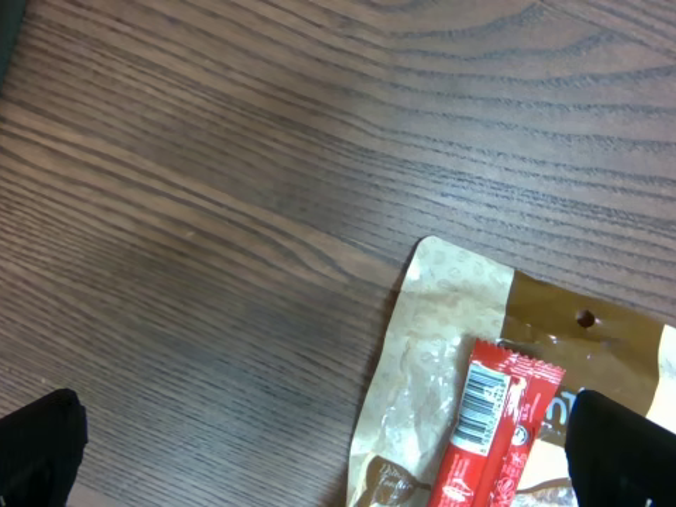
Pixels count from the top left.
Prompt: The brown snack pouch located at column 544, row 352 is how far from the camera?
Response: 18.9cm

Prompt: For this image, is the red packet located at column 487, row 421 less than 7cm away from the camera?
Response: no

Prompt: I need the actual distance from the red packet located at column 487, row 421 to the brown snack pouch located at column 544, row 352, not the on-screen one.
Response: 3.8cm

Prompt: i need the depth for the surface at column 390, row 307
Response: 20.5cm

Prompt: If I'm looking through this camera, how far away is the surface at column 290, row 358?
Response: 20.8cm

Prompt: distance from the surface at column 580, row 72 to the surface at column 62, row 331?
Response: 25.6cm

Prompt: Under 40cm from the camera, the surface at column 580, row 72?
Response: yes

